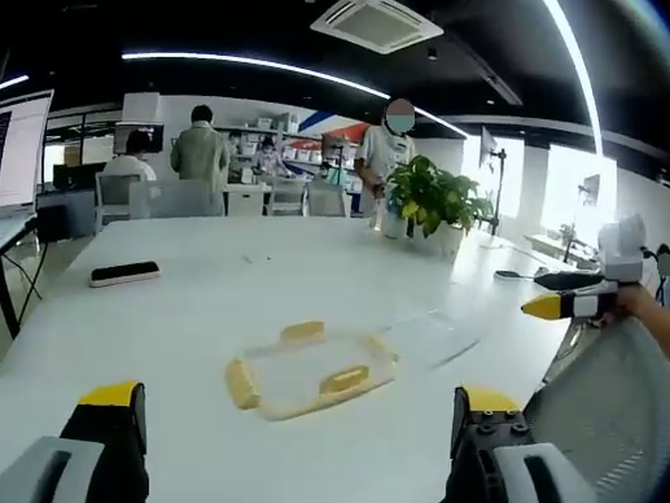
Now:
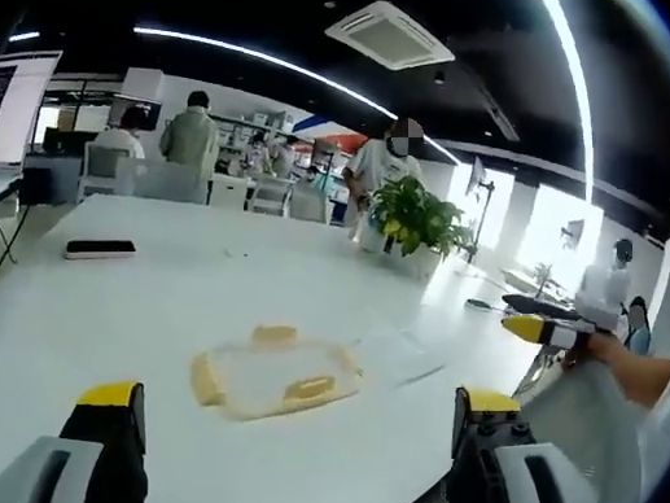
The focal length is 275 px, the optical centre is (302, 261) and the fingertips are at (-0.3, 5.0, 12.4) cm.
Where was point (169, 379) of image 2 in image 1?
[203, 386]
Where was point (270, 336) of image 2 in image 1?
[297, 333]
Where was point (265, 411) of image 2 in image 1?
[301, 408]
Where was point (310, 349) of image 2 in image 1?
[340, 341]
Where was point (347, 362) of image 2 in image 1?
[380, 350]
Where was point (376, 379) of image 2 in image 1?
[410, 363]
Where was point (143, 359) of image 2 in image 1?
[174, 371]
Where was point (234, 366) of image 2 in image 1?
[267, 367]
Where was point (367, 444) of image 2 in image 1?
[406, 430]
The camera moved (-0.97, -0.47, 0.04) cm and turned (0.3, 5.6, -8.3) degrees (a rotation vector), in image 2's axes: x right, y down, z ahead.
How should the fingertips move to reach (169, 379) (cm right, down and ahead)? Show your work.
In image 1: (203, 386)
Lens distortion: too large to triangulate
Depth ≈ 23.4 cm
Right of the camera ≈ -13.3 cm
Down from the camera ≈ 11.8 cm
Offset = (right, down, depth) − fingertips = (-13.3, 11.8, 23.4) − (-0.3, 5.0, 12.4) = (-13.0, 6.8, 11.0) cm
Would the fingertips close on that exact spot? no
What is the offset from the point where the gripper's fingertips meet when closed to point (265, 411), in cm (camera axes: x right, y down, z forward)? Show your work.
In image 1: (301, 408)
Lens distortion: too large to triangulate
Depth ≈ 23.5 cm
Right of the camera ≈ -3.6 cm
Down from the camera ≈ 14.5 cm
Offset = (right, down, depth) − fingertips = (-3.6, 14.5, 23.5) − (-0.3, 5.0, 12.4) = (-3.3, 9.5, 11.1) cm
Would the fingertips close on that exact spot? no
